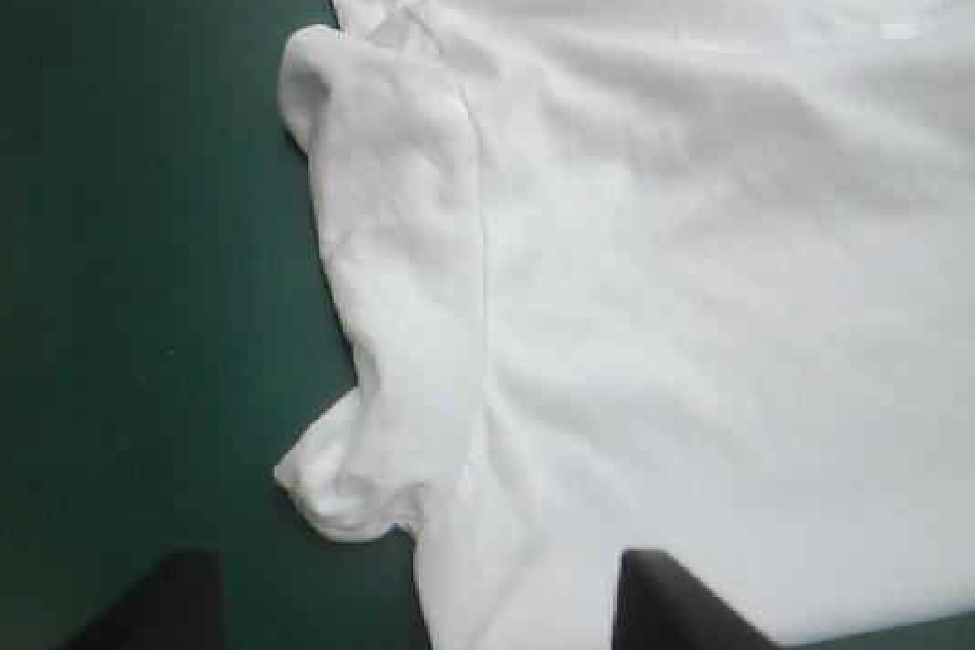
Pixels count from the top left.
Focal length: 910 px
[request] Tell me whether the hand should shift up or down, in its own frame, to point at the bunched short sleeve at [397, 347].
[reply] down
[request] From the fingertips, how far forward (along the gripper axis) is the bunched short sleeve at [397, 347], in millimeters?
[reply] 205
